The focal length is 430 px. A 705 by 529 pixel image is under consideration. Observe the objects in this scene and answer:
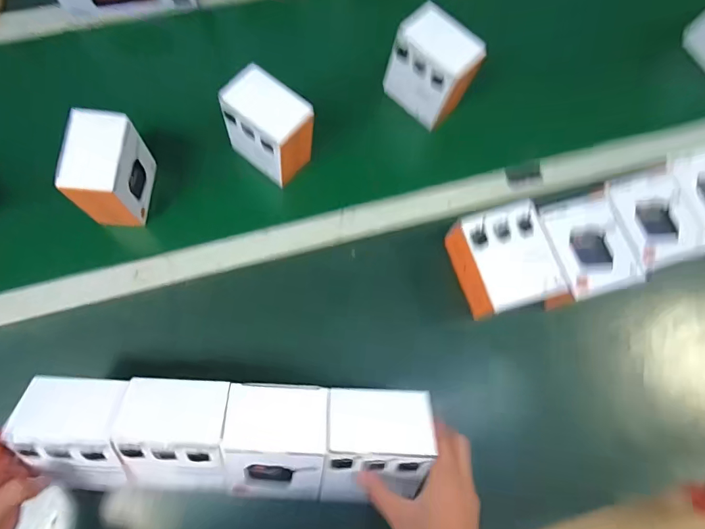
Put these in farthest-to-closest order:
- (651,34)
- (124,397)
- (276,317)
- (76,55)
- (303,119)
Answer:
(651,34), (76,55), (276,317), (303,119), (124,397)

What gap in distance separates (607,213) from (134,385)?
1.887ft

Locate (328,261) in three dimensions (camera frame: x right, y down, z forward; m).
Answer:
(-0.035, -0.004, 0.596)

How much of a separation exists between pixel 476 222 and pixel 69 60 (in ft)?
2.28

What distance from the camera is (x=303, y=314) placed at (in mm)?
593

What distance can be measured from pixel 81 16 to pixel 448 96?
552mm

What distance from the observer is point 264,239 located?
1.913ft

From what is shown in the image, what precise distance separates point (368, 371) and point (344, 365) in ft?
0.11

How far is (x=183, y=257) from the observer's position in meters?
0.57

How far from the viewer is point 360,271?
60.8cm

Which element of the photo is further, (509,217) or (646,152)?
(646,152)

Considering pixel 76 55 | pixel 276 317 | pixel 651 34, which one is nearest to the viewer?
pixel 276 317

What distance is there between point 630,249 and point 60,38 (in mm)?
871

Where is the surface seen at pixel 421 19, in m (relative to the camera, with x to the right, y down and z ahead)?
(0.085, -0.309, 0.557)

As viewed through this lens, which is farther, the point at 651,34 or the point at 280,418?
the point at 651,34

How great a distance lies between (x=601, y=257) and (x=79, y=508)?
0.68 m

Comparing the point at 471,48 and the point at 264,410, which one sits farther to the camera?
the point at 471,48

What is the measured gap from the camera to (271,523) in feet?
1.64

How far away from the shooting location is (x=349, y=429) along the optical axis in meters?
0.40

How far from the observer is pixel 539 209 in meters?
0.56

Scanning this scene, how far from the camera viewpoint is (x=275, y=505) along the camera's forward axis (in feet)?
1.65

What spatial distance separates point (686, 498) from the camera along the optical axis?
1.23 metres

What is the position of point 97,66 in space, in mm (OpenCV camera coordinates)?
(-438, -339, 707)
